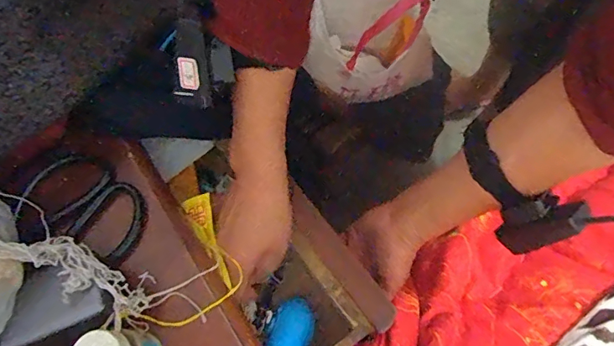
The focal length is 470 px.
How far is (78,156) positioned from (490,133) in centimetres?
36.4

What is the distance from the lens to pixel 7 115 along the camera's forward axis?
1.214ft

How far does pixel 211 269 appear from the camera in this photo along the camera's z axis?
40.0 cm

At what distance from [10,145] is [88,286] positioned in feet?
0.446

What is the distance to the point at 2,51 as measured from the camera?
36.9 cm

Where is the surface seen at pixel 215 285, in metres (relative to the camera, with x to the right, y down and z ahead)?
(-0.078, 0.096, 0.399)

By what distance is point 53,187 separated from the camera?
412 mm

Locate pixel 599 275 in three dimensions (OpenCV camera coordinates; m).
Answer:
(0.306, 0.107, 0.489)

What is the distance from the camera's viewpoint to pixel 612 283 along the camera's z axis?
47.8 centimetres

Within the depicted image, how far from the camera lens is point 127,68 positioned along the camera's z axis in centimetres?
41.1

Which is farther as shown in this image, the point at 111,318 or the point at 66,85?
the point at 66,85

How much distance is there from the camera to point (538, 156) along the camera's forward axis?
354mm

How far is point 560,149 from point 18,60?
42.4 cm

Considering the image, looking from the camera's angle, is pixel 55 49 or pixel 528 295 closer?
pixel 55 49

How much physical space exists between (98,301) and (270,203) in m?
0.158

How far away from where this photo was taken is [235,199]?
411 millimetres

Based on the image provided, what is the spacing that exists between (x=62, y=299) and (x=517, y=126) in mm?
362

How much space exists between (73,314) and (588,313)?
0.452 metres

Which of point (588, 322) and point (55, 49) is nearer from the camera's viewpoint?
point (55, 49)

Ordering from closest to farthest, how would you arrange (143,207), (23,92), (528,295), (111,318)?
(111,318)
(23,92)
(143,207)
(528,295)

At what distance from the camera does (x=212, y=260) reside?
403 millimetres

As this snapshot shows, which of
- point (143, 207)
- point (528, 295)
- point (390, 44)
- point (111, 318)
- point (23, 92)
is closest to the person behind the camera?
point (111, 318)

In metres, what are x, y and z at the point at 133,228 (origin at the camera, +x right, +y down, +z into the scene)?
(-0.152, 0.048, 0.410)
